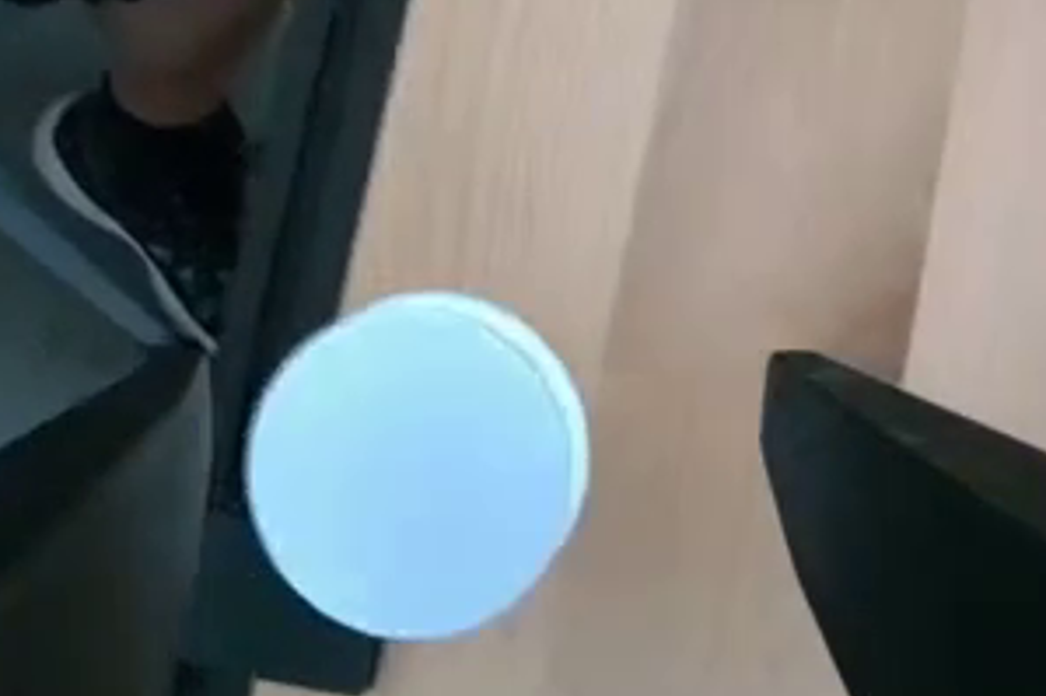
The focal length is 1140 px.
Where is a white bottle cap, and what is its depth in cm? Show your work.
Position in the image: (418, 459)
Edge pixels: (268, 545), (575, 391)
Size in the image = √((575 − 268)² + (545 − 391)²) = 343 px
Real size ≈ 3.7 cm
Depth = focal length × real size ÷ size in the image = 1140 × 3.7 ÷ 343 = 12.3 cm
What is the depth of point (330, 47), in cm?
19.9
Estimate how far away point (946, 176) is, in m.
0.182
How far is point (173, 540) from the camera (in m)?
0.093
